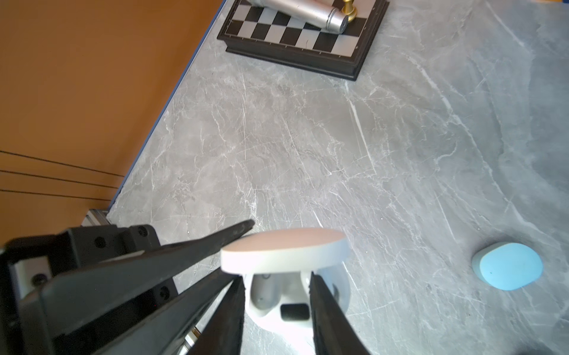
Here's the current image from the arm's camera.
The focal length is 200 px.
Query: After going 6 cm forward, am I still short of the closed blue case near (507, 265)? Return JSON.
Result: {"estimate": true}
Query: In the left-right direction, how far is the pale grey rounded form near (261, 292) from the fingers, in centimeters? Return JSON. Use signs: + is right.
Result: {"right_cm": -0.9}
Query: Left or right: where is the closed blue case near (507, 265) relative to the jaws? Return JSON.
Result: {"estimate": "right"}
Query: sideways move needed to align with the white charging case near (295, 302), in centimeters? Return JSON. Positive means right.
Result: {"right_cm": 0.8}
